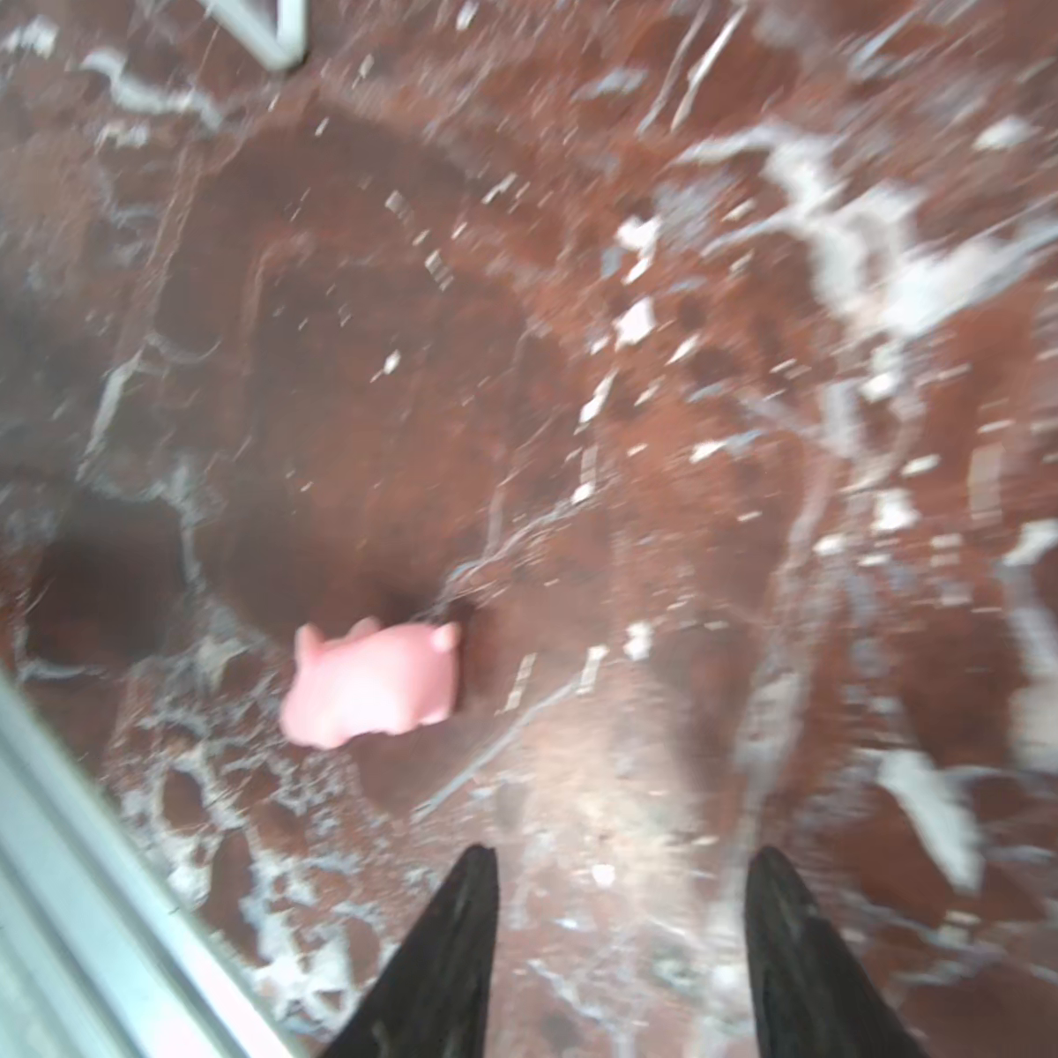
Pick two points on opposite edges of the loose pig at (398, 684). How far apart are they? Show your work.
Actual size ~ 4.4 cm
Edges: (291, 682), (458, 686)
Size in the image = sqrt((458 - 291)**2 + (686 - 682)**2) = 167 px
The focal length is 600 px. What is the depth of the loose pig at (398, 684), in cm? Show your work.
Distance = focal length * actual size / size in the image = 600 * 4.4 / 167 = 15.8 cm
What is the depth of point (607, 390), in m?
0.167
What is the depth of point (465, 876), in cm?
8.5
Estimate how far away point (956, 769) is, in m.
0.128
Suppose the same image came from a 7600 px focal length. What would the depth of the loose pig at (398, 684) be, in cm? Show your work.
Distance = focal length * actual size / size in the image = 7600 * 4.4 / 167 = 200.2 cm
